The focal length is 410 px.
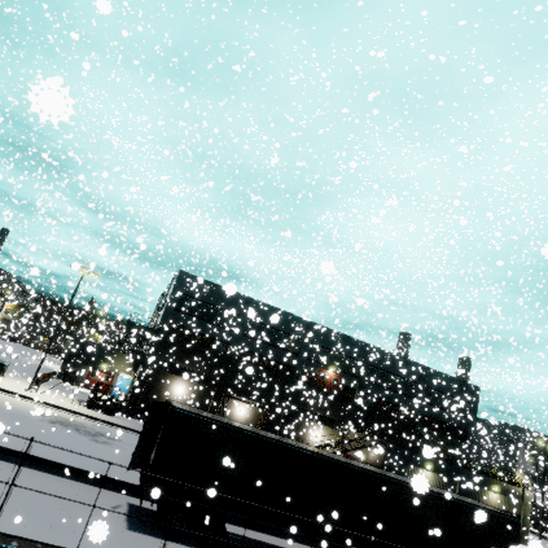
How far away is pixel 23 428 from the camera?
68.2ft

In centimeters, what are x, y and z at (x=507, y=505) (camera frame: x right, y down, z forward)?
(2302, 2314, 4462)

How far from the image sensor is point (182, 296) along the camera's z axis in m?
44.8

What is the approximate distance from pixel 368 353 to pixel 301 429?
1206cm

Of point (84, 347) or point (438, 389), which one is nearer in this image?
point (84, 347)

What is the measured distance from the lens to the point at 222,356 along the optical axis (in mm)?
41825

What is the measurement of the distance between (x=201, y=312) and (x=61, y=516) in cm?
3248

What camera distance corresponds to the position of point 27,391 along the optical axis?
99.0ft

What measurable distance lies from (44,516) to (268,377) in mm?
34809

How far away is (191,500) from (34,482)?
576 centimetres

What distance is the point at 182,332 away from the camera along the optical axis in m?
44.0

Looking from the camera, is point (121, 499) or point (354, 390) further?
point (354, 390)

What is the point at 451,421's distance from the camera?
53.7m

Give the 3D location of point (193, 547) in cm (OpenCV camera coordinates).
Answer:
(-277, 924, 1442)

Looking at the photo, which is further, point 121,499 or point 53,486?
point 121,499

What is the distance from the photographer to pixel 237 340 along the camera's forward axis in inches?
1803

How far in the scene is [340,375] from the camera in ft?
163

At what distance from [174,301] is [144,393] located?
9.64 meters

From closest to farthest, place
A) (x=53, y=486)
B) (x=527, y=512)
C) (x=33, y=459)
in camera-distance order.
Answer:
(x=53, y=486)
(x=33, y=459)
(x=527, y=512)

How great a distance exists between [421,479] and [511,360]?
9806 mm

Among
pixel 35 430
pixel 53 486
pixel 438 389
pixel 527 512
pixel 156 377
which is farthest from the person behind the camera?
pixel 438 389

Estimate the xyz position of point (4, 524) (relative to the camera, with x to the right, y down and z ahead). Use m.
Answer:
(-6.86, 6.36, 10.46)

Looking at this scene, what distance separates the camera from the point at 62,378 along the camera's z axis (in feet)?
151
